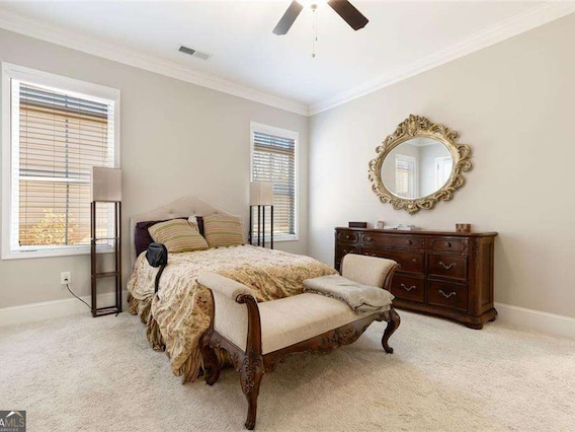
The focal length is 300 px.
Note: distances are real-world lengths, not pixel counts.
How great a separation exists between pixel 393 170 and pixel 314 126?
1.81m

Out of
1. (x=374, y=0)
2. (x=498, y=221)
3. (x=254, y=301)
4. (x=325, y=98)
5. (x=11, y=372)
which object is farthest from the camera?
(x=325, y=98)

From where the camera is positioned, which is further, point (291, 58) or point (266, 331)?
point (291, 58)

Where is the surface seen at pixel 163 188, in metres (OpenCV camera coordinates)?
(-1.57, -0.35, 3.77)

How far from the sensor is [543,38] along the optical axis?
2.82 m

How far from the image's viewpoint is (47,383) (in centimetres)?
189

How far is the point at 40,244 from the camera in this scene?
10.1ft

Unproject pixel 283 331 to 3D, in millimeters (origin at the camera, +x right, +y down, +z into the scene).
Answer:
(-21, 644, 1674)

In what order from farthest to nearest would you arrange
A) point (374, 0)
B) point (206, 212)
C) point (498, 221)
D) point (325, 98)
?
1. point (325, 98)
2. point (206, 212)
3. point (498, 221)
4. point (374, 0)

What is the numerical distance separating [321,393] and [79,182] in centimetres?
321

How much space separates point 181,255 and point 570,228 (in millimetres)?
3651

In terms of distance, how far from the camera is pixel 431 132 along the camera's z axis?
3.58 m

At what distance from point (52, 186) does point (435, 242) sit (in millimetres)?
4068

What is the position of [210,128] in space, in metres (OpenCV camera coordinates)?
(-1.08, -1.22, 4.16)

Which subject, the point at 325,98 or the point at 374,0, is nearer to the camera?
the point at 374,0

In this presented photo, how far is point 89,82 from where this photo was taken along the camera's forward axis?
3.26m

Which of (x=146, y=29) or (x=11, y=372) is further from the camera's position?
(x=146, y=29)

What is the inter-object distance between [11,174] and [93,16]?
1720 millimetres

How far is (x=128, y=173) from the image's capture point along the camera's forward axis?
11.5ft

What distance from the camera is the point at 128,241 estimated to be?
11.5 ft

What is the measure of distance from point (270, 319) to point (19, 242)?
2.87 meters

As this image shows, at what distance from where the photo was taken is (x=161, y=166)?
3.75 m

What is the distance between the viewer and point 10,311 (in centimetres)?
287
